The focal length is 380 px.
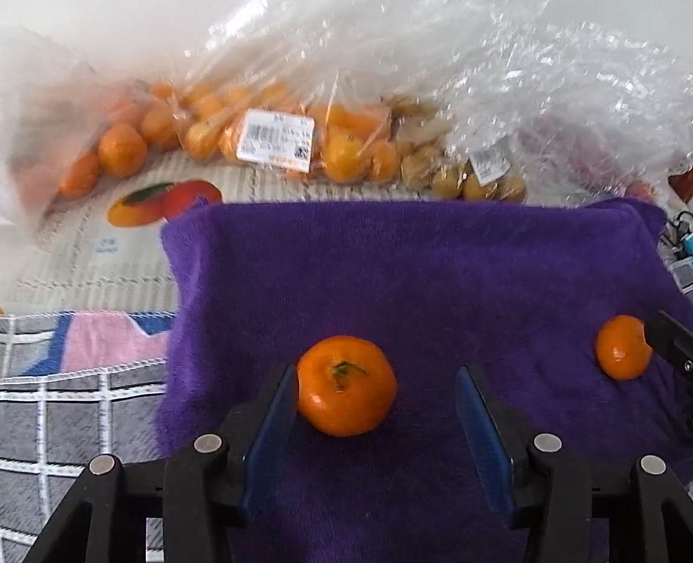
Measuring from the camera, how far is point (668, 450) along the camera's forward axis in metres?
0.160

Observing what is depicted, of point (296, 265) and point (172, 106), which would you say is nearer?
point (296, 265)

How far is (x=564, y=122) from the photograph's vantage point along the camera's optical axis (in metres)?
0.226

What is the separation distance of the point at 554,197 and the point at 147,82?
0.357m

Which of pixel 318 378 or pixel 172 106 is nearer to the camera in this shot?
pixel 318 378

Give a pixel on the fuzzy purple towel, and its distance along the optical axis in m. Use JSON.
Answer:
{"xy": [415, 271], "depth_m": 0.215}

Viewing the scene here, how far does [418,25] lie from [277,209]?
0.598ft

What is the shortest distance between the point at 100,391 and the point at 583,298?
0.302 m

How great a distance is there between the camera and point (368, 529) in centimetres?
13.5

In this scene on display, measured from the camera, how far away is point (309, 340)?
183 millimetres

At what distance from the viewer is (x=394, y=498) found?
14.5 cm

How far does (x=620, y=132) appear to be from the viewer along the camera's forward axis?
0.220m

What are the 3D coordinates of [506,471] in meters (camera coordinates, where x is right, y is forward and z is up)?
(0.032, 0.065, -0.039)

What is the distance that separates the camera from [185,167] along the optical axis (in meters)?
0.257

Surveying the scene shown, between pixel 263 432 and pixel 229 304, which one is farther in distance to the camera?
pixel 229 304

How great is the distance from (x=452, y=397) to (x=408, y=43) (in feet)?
0.805

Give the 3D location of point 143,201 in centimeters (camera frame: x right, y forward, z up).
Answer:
(-14.1, 22.8, 5.4)

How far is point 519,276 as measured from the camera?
23.0cm
